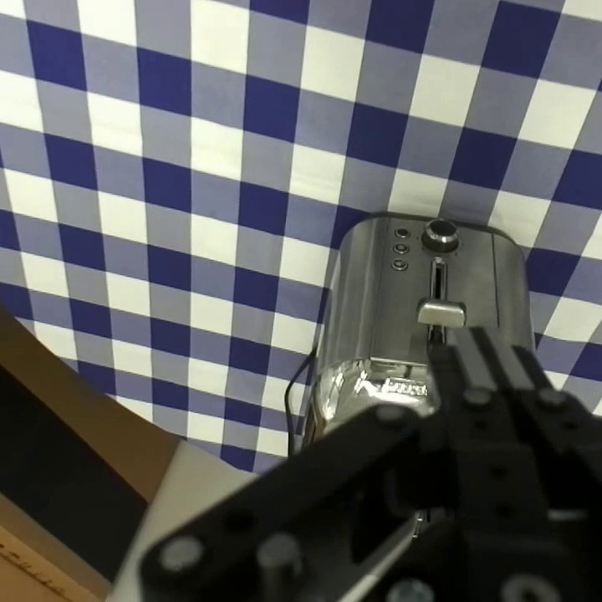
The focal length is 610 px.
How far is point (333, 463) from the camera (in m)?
0.105
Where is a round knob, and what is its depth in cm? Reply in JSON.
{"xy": [440, 234], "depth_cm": 43.9}
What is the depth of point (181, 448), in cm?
122.5
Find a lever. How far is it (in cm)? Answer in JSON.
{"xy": [442, 314], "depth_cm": 36.7}
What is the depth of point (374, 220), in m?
0.470
